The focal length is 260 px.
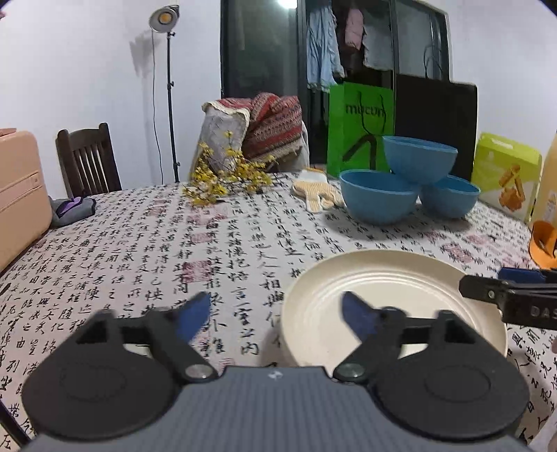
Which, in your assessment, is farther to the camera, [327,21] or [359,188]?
[327,21]

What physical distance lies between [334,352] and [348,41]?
2923mm

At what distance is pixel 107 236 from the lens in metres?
0.402

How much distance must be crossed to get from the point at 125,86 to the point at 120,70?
12.2 centimetres

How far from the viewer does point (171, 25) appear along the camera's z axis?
45.37 inches

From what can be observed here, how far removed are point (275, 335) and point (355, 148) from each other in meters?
0.582

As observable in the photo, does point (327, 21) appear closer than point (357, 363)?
No

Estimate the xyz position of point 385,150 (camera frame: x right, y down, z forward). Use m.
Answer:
(0.198, -0.147, 0.425)

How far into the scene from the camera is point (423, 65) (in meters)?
1.934

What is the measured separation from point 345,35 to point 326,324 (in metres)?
2.942

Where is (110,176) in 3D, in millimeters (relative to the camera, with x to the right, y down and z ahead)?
(-762, -255, 1009)

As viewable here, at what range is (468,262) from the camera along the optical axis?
1.012ft

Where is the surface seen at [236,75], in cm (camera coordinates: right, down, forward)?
(-31.3, -122.5, 176.4)

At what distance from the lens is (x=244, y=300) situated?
266 mm

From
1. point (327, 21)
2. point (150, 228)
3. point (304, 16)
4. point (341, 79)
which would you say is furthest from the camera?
point (341, 79)

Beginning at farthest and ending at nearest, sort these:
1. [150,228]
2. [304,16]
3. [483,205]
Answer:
[304,16]
[483,205]
[150,228]

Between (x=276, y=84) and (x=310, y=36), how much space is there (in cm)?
100.2

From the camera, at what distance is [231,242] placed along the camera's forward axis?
15.08 inches

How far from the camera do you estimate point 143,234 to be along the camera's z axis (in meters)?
0.407

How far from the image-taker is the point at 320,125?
2883mm

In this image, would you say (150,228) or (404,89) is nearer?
(150,228)

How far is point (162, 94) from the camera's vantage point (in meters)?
1.454

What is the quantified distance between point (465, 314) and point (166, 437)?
26.2 cm
